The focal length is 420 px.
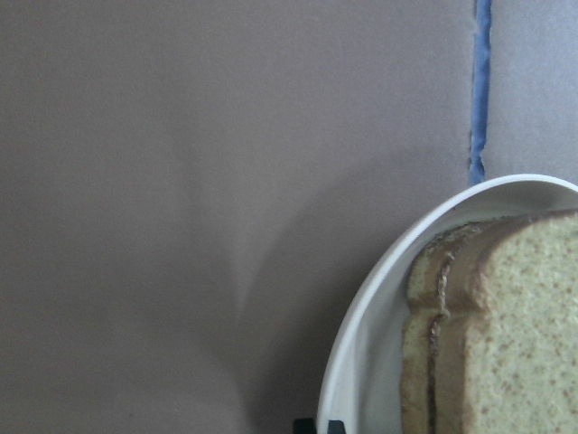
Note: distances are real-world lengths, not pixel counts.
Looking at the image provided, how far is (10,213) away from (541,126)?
0.911 feet

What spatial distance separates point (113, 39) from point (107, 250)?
0.271ft

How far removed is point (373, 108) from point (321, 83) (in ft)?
0.100

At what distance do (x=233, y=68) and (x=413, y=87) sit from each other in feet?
0.310

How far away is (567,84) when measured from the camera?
258mm

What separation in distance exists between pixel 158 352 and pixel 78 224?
62 millimetres

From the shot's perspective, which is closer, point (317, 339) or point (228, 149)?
point (228, 149)

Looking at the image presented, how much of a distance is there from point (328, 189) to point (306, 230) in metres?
0.022

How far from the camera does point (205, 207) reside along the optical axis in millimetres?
180

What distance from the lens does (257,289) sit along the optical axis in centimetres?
19.1

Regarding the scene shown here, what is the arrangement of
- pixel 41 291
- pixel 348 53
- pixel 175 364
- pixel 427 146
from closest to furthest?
pixel 41 291, pixel 175 364, pixel 348 53, pixel 427 146

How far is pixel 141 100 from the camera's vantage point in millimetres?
168

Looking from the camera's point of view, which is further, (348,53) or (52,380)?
(348,53)

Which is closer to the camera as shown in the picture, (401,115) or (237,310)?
(237,310)

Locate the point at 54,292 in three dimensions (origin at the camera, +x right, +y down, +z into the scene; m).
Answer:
(-0.090, 0.028, 0.161)

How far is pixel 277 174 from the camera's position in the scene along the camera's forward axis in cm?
19.1

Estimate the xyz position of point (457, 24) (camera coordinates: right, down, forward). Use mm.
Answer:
(90, -104, 224)

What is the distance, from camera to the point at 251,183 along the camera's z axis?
0.187 metres

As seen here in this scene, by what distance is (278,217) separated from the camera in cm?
19.3

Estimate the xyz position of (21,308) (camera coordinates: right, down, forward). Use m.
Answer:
(-0.101, 0.033, 0.157)

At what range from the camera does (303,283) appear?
0.199 metres

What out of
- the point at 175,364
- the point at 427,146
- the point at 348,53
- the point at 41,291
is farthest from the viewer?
the point at 427,146

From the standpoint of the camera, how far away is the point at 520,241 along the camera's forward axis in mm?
159
